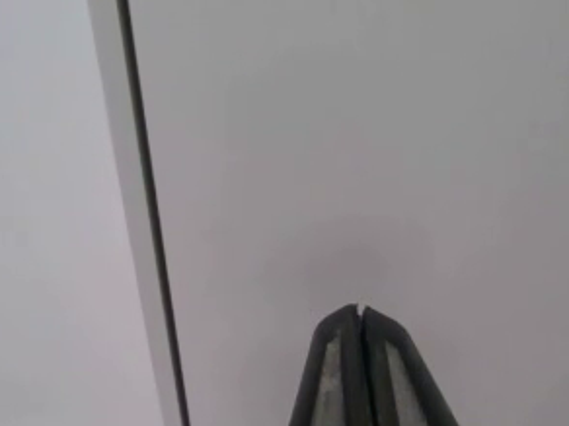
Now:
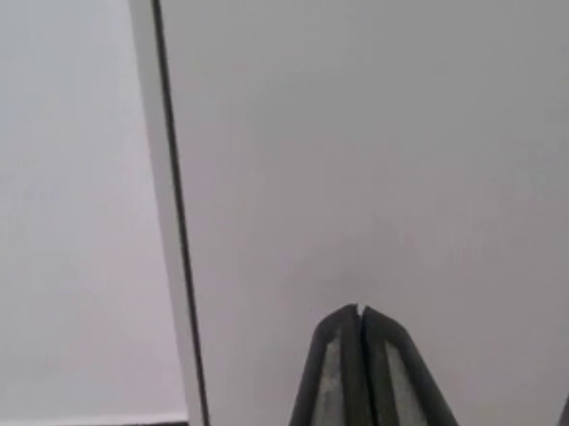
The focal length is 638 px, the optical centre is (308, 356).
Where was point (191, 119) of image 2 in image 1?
[163, 178]
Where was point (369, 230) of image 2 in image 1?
[380, 300]
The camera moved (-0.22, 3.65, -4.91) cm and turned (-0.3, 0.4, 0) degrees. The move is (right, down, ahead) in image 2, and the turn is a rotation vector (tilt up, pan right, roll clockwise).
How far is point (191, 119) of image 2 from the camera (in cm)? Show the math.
Match in image 1: (163, 178)
Lens distortion: small
With the camera's turn undone = (163, 178) rotated by (0.3, -0.4, 0) degrees = (158, 174)
Parallax in y = 174 − 119 = 55 px
Pixels from centre = 174 − 356 = -182 px
Depth = (focal length × move down − pixels from centre × move ahead) / parallax = (638 × 3.65 − (-182) × (-4.91)) / 55 = (2328.7 − 893.62) / 55 = 1435.08 / 55 = 26.1 cm
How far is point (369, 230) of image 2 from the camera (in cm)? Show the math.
Match in image 1: (380, 300)
Lens distortion: small
With the camera's turn undone = (380, 300) rotated by (0.3, -0.4, 0) degrees = (376, 297)
Parallax in y = 297 − 230 = 67 px
Pixels from centre = 297 − 356 = -59 px
Depth = (focal length × move down − pixels from centre × move ahead) / parallax = (638 × 3.65 − (-59) × (-4.91)) / 67 = (2328.7 − 289.69) / 67 = 2039.01 / 67 = 30.4 cm
